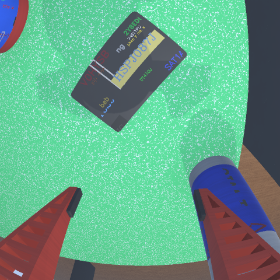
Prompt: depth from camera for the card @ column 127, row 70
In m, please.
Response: 0.120 meters

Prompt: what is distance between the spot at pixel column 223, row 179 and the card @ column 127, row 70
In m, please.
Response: 0.112 meters

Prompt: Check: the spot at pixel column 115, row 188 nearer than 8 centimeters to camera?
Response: no

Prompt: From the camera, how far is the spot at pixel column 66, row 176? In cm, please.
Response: 17.3 centimeters

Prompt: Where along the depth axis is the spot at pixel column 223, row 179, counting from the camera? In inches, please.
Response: 4.6 inches

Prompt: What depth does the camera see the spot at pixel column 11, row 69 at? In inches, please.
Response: 4.8 inches

